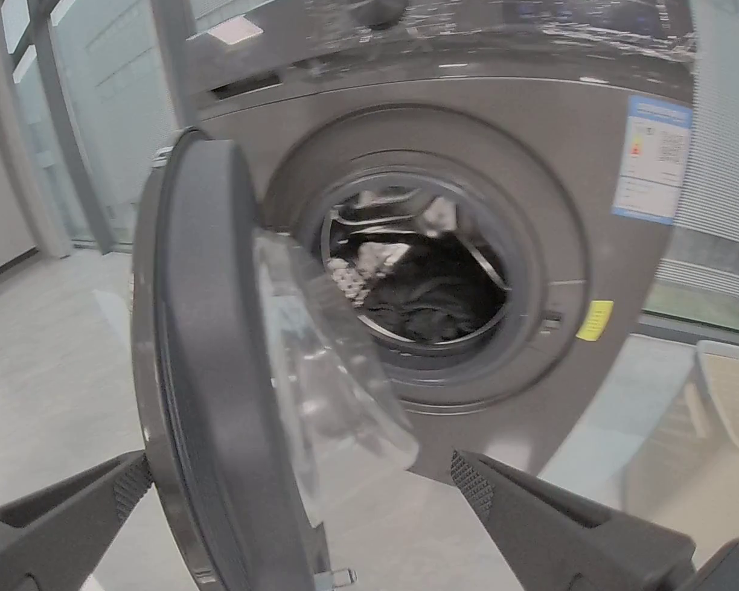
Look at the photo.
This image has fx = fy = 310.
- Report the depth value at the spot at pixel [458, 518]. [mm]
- Close to 559 mm.
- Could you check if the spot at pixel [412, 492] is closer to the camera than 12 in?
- nope
